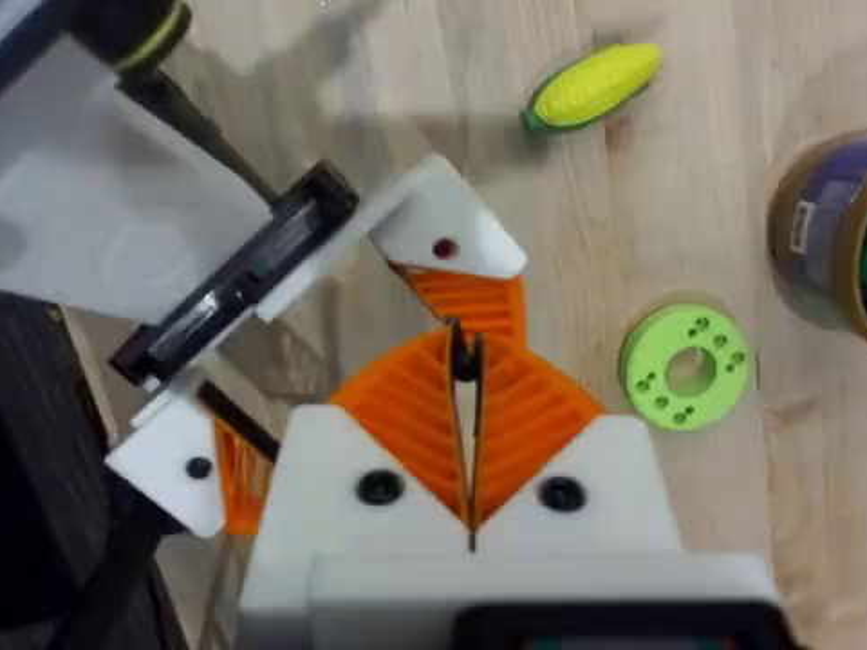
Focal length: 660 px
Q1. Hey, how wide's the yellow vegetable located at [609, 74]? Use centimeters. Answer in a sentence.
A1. I'd put it at 3.4 cm.

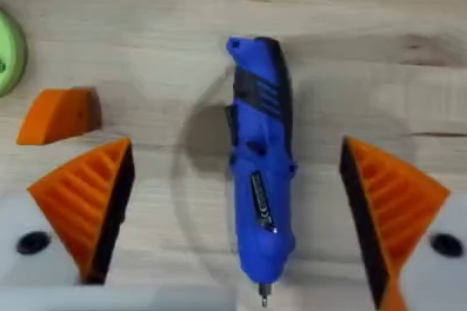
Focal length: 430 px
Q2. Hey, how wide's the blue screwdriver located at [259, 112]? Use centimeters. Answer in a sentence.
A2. I'd put it at 5.2 cm.

